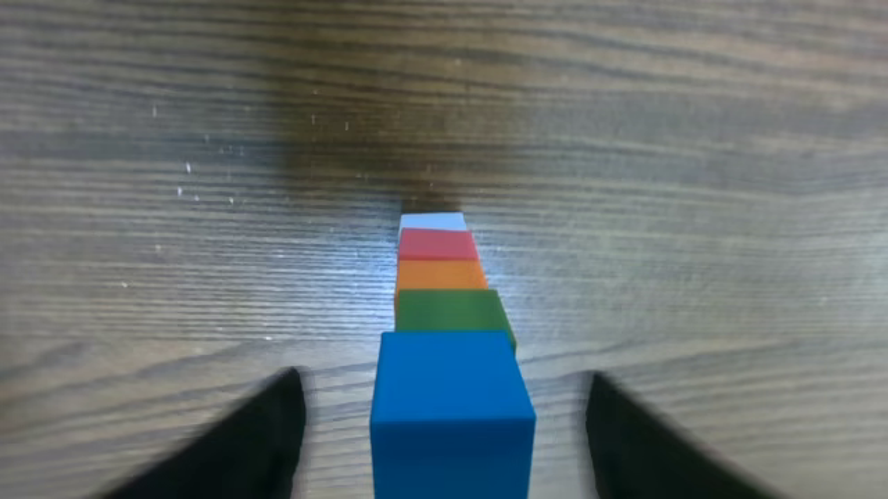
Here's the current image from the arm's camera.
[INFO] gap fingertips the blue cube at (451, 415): 21mm
